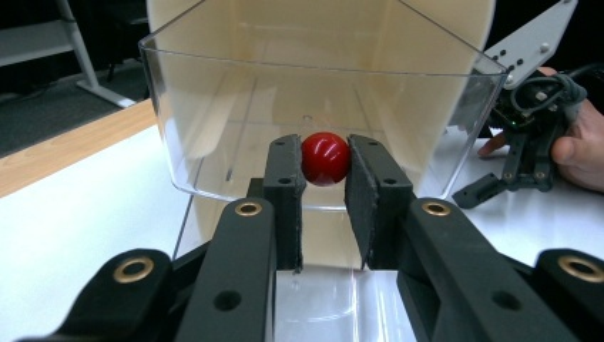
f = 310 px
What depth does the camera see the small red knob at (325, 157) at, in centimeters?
10.5
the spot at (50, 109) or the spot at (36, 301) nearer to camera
spot at (36, 301)
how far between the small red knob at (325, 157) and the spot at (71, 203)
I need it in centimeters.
26.5
